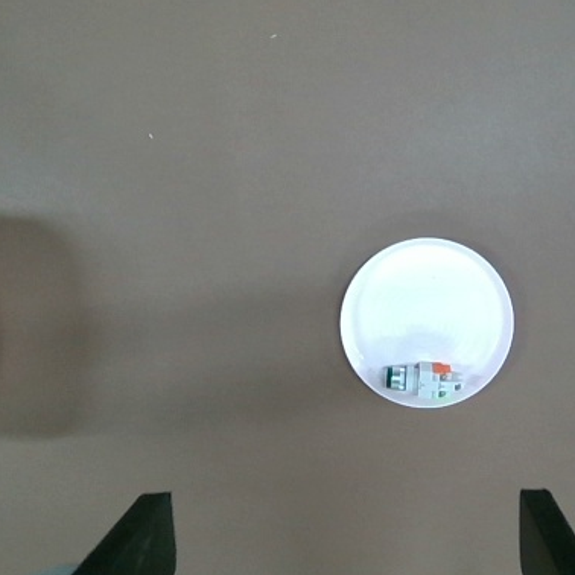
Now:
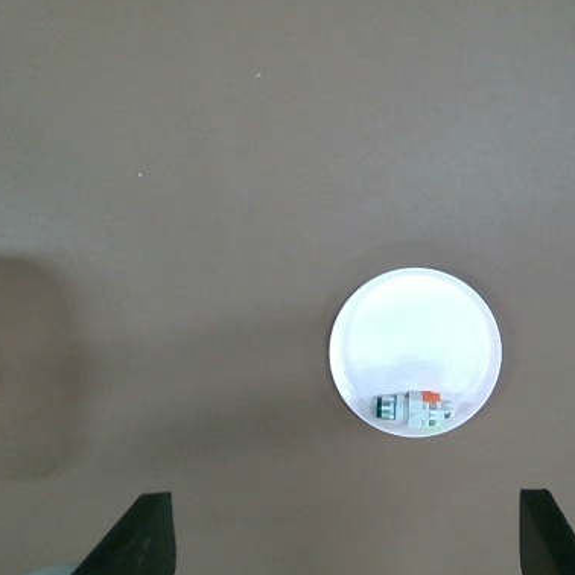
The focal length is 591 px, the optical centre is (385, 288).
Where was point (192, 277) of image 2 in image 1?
[202, 242]
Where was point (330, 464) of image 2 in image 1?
[338, 433]
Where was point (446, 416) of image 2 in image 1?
[456, 387]
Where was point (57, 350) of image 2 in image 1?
[64, 313]
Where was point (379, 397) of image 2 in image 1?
[389, 367]
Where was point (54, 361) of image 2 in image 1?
[61, 324]
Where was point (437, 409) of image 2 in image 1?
[447, 381]
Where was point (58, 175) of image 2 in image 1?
[67, 135]
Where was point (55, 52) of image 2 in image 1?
[65, 6]
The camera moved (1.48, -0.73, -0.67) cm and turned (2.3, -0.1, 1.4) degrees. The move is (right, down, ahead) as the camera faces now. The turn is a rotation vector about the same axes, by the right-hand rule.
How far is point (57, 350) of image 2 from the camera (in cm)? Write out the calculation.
Same point in image 1: (64, 313)
Lens distortion: small
With the camera's turn undone = (64, 313) rotated by (-2.3, 0.1, -1.4) degrees = (65, 345)
Disparity in x = 65 - 57 = 8 px, too small to triangulate
Depth: about 66.1 cm
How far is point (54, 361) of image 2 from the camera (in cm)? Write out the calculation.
Same point in image 1: (61, 324)
Lens distortion: small
With the camera's turn undone = (61, 324) rotated by (-2.3, 0.1, -1.4) degrees = (62, 356)
Disparity in x = 62 - 54 = 8 px, too small to triangulate
Depth: about 66.2 cm
